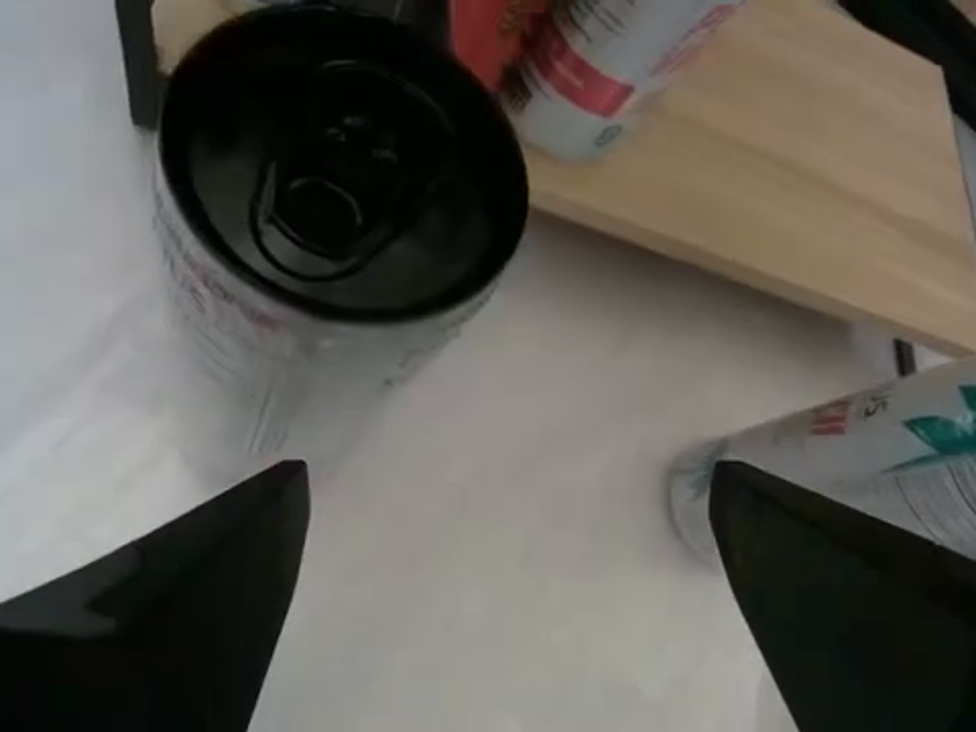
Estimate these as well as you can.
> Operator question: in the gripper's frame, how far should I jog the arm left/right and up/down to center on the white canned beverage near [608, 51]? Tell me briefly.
You'd move 4.1 cm to the right and 8.0 cm up.
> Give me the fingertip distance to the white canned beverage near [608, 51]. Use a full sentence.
The gap between the jaw tips and the white canned beverage near [608, 51] is about 16.2 cm.
